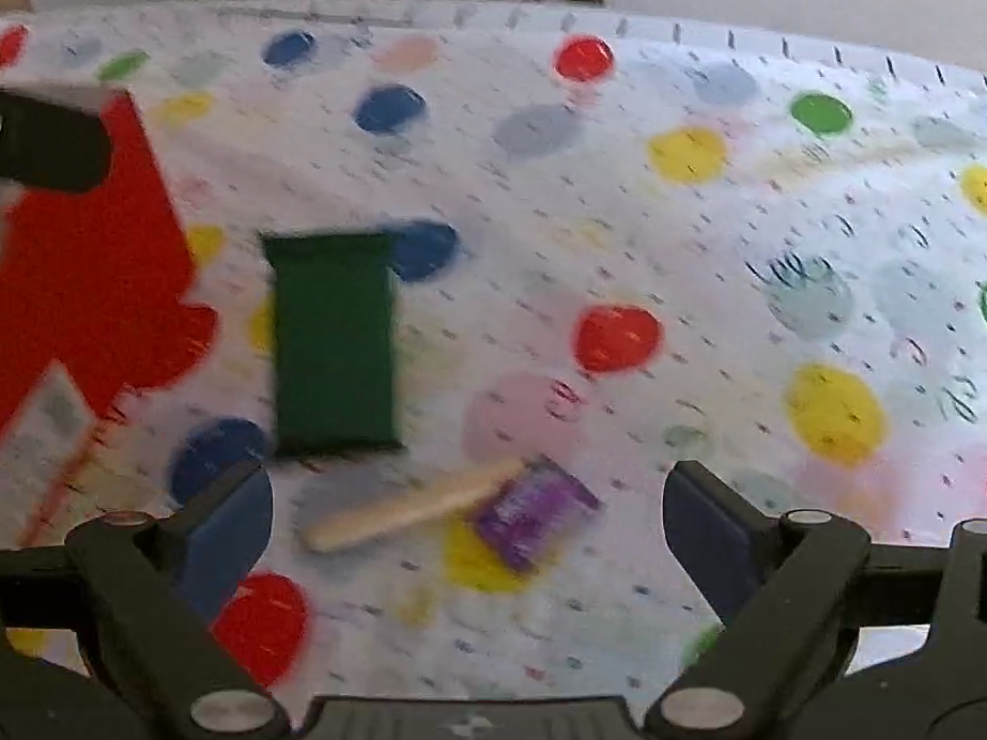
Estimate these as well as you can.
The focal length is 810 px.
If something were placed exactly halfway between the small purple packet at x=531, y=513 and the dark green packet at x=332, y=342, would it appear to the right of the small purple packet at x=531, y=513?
No
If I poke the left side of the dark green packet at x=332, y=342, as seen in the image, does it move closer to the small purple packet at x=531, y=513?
Yes
